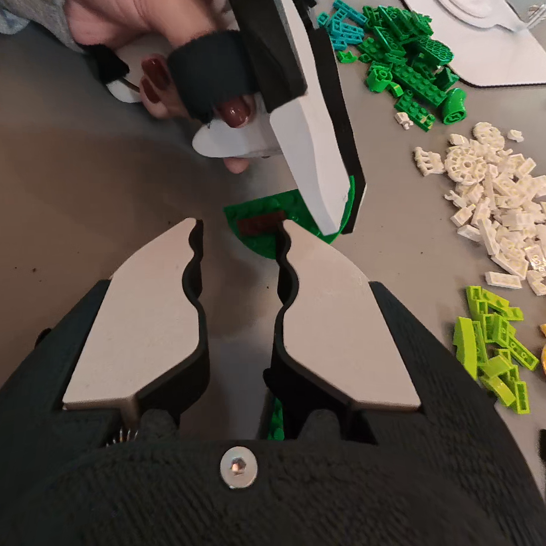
The z-distance from the camera to the rounded studded plate near [267, 236] is 0.147 m.
The z-distance from the camera to the spot at [187, 249] is 0.104 m.
The z-distance from the camera to the spot at [206, 82] is 0.106 m.
The z-distance from the camera to the spot at [513, 197] is 0.235 m.
